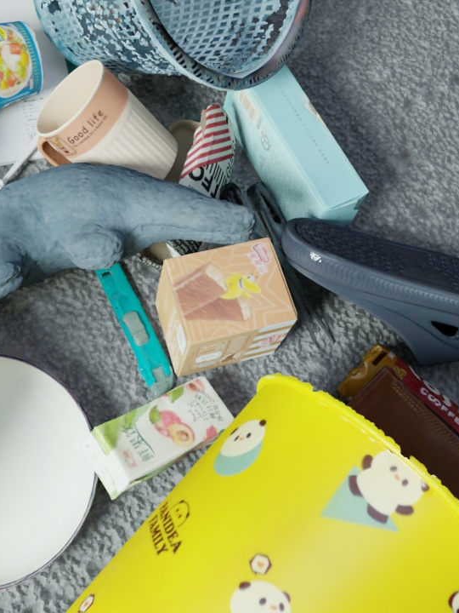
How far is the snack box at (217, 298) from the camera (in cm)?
67.3
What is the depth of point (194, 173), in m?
0.70
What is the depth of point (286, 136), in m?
0.72
